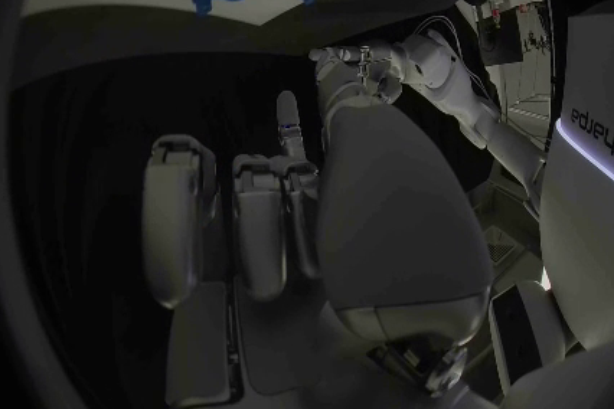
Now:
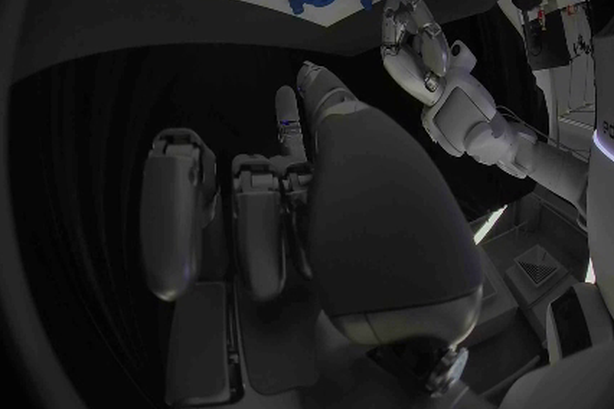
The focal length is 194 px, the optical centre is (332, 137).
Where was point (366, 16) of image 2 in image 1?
[307, 11]
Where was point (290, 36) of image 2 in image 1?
[213, 39]
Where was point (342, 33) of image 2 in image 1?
[281, 31]
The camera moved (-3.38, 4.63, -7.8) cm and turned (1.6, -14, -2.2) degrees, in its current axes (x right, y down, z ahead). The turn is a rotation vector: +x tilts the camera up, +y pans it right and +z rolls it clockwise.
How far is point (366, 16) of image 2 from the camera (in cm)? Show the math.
In image 1: (307, 11)
Lens distortion: too large to triangulate
Depth ≈ 42.6 cm
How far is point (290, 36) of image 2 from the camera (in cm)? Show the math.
In image 1: (213, 39)
Lens distortion: too large to triangulate
Depth ≈ 41.4 cm
